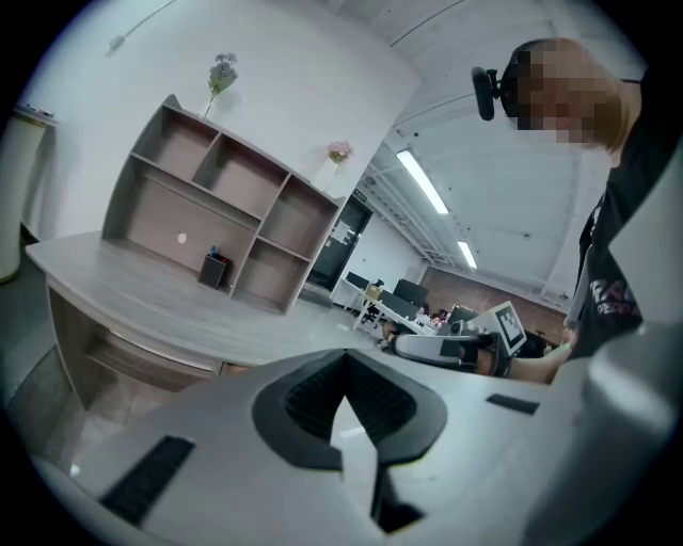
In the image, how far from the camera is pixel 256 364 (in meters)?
0.336

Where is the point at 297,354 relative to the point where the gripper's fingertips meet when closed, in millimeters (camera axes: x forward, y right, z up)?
(348, -149, -197)

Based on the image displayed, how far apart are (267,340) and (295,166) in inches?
28.06

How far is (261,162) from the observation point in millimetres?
501

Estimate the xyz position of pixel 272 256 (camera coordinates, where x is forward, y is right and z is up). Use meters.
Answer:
(0.680, -0.312, 0.078)

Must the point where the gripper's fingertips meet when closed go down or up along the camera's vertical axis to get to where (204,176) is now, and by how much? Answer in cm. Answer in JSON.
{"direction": "up", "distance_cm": 41.4}

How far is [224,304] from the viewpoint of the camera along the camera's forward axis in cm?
47.2

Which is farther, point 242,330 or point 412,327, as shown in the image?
point 412,327

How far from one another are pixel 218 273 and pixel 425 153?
2806 millimetres

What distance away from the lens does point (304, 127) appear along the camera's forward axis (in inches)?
23.35

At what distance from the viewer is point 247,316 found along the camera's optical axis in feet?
1.623

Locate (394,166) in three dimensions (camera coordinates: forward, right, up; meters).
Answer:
(2.438, 0.897, 1.874)

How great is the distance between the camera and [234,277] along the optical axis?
0.615m

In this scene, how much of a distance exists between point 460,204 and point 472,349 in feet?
11.454

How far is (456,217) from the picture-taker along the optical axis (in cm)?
298.1

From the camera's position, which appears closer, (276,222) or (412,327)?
(276,222)

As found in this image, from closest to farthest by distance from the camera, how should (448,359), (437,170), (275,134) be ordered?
(448,359), (275,134), (437,170)

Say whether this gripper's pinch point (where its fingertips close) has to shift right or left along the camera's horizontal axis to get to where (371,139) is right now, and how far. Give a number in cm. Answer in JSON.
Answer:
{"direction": "right", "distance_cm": 16.0}

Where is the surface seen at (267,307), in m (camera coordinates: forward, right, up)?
(0.636, -0.319, -0.143)

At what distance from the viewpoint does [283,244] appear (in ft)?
2.263

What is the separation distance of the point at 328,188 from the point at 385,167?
2584 millimetres

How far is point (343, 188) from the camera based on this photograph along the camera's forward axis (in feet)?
2.523

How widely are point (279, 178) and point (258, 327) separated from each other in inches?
23.03

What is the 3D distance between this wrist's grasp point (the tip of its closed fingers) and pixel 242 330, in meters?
0.450

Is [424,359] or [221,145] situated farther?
[221,145]

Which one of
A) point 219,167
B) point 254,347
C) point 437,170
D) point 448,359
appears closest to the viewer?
point 448,359

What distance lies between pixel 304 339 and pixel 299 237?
44.5 cm
